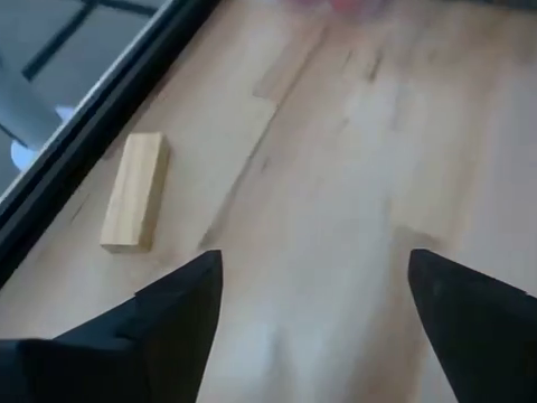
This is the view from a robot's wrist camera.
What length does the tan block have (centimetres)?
It's 7.9 centimetres long.
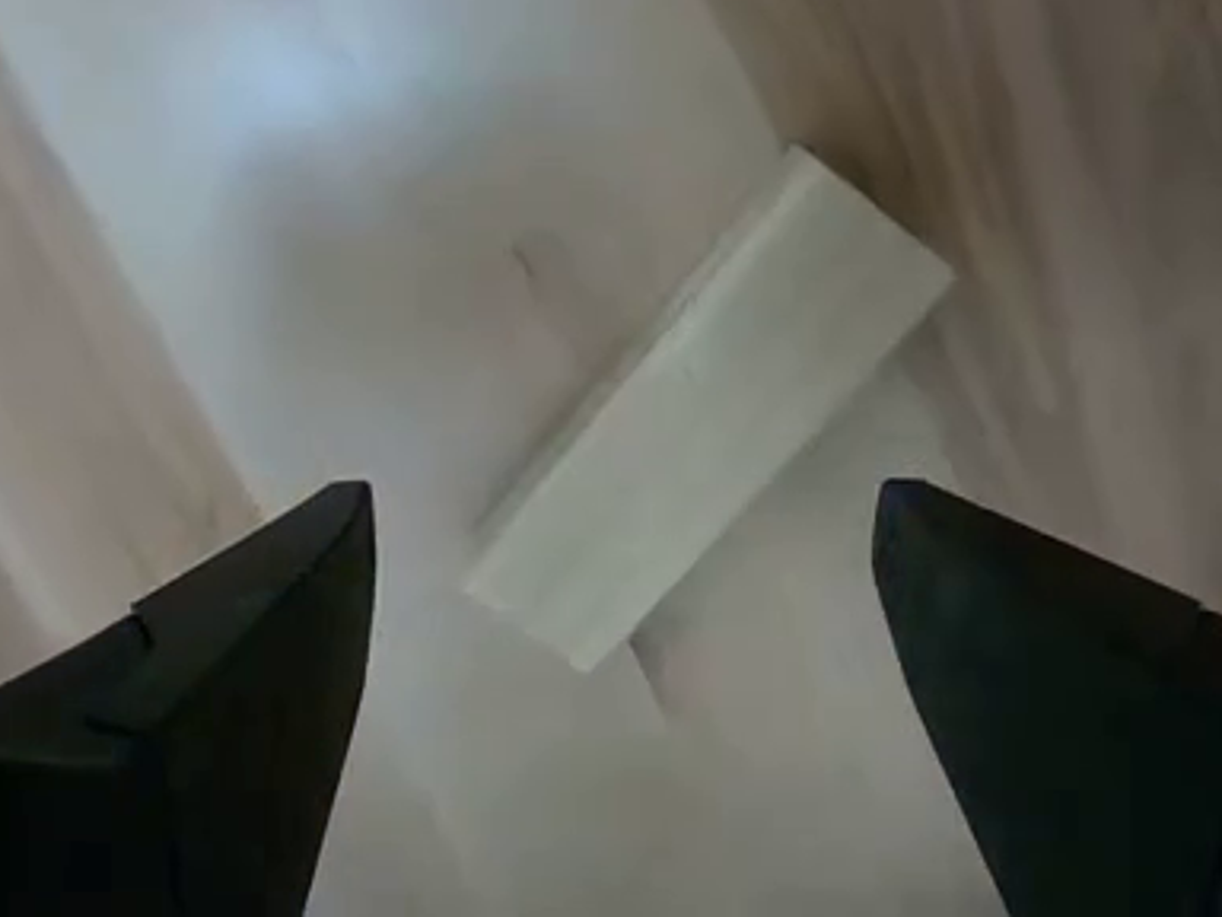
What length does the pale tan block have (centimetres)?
It's 8.0 centimetres long.
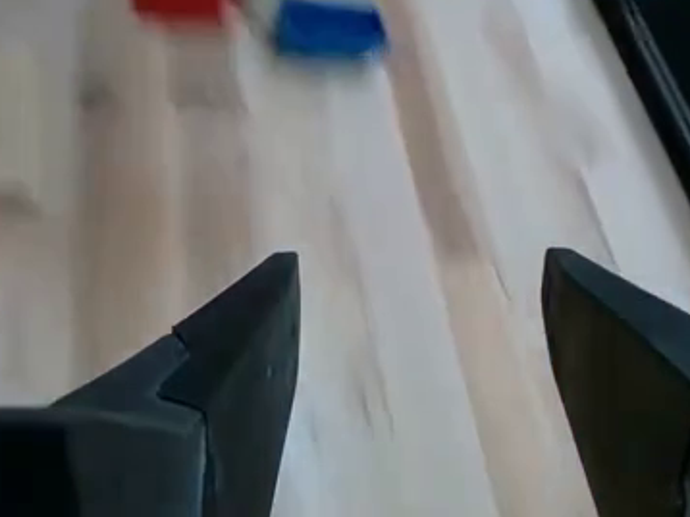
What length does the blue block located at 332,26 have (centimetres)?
It's 6.5 centimetres long.
